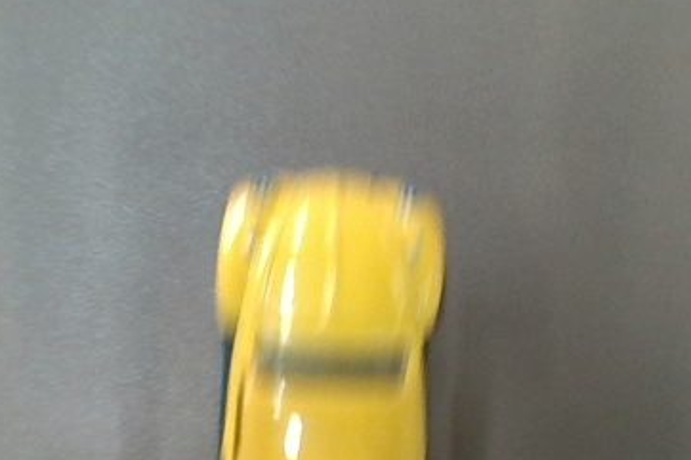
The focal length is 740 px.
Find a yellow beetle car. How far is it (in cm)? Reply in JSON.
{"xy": [331, 254], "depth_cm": 12.0}
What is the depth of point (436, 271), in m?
0.13
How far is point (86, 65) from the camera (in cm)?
16.2
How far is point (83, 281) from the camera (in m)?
0.16
